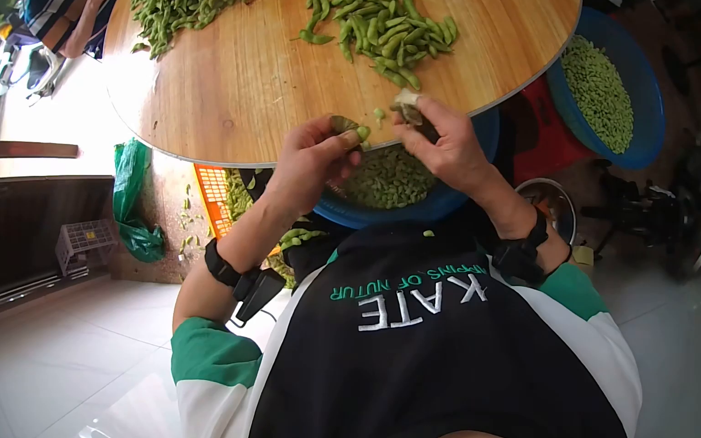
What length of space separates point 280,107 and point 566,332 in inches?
16.35

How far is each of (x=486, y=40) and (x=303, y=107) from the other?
28.2 centimetres

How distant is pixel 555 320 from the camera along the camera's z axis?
0.602ft

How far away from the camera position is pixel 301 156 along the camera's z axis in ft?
0.844

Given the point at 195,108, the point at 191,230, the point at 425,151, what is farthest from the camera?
the point at 191,230

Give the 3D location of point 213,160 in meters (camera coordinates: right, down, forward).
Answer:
(-0.203, -0.087, 0.377)

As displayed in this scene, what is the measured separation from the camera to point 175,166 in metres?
1.260

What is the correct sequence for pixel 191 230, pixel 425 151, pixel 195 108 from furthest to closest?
pixel 191 230
pixel 195 108
pixel 425 151

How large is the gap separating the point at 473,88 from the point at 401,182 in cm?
26.7

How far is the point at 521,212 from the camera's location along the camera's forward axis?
0.946 feet

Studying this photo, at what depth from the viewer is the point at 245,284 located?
0.960ft

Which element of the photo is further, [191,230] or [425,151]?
[191,230]

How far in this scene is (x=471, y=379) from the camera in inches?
5.94

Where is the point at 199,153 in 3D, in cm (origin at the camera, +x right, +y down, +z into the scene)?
(-23.3, -10.0, 37.9)

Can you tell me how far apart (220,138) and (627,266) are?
1.588 metres

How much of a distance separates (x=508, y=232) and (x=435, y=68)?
0.767 ft

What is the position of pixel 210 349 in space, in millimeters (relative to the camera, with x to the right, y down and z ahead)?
(-142, 130, 235)

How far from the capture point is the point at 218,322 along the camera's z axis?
29.3cm

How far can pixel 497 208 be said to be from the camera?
287mm

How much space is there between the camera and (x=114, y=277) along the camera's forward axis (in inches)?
58.52

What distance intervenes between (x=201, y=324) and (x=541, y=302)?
0.365 meters
